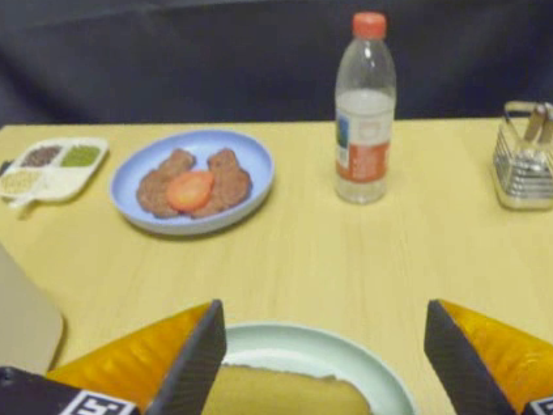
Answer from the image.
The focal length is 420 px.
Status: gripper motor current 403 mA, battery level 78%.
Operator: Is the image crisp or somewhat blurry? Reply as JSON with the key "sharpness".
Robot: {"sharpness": "somewhat blurry"}
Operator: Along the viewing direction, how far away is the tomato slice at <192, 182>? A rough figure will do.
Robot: Approximately 50 cm
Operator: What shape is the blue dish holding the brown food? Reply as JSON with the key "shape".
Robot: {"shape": "round"}
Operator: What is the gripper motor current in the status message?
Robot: The gripper motor current is 403 mA.
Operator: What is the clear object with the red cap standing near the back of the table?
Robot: A plastic bottle
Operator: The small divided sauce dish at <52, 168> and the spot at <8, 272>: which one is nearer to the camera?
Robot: The spot at <8, 272>
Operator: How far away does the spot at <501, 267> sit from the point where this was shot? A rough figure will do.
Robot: Approximately 36 cm
